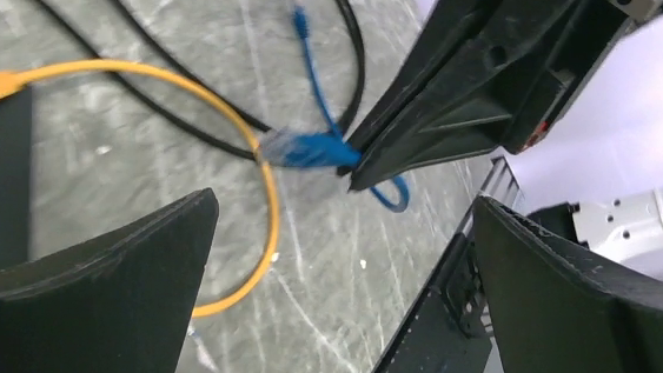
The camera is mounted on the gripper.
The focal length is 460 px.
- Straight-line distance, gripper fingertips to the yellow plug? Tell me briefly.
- The yellow plug sits 0.176 m from the gripper's fingertips.
